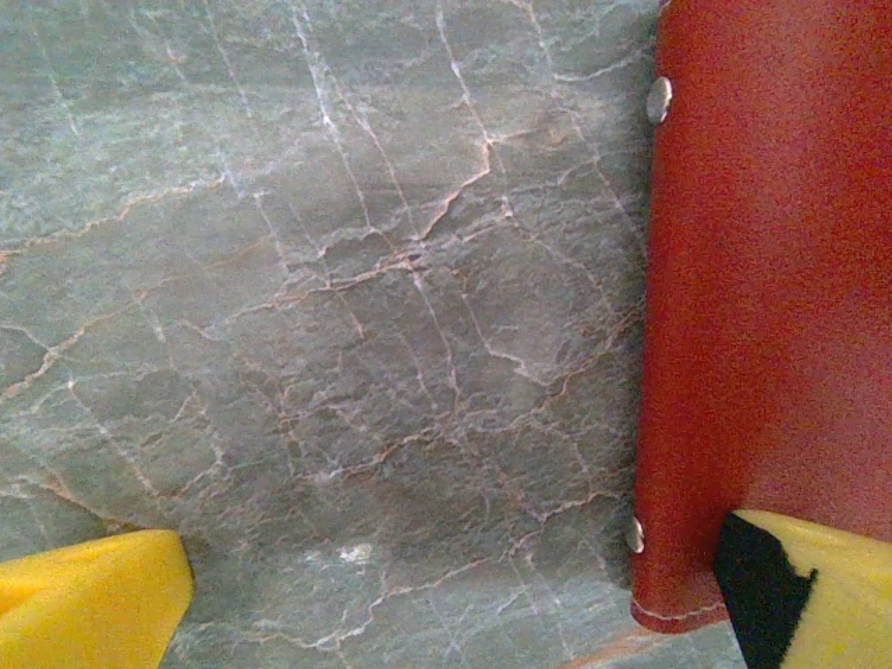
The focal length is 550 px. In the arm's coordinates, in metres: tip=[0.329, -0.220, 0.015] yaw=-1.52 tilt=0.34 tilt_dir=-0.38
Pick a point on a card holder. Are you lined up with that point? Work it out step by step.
Card holder: at (768, 278)
Where the gripper would land: (442, 526)
Gap right in the picture: about 0.051 m
Gap up in the picture: about 0.043 m
Picture right, in the arm's axes = (cos(yaw), sin(yaw)) = (cos(-1.52), sin(-1.52)) = (0.051, -0.999)
Picture up, in the arm's axes = (-sin(yaw), cos(yaw)) = (0.999, 0.051)
Move = gap right * picture right + gap up * picture up = 0.051 * (0.051, -0.999) + 0.043 * (0.999, 0.051) = (0.046, -0.049) m
New position = tip + move = (0.329, -0.220) + (0.046, -0.049) = (0.375, -0.269) m
Distance to move = sqrt(0.046^2 + (-0.049)^2) = 0.067 m
Lined up (within 0.02 m)? 0.067 >= 0.02, so no
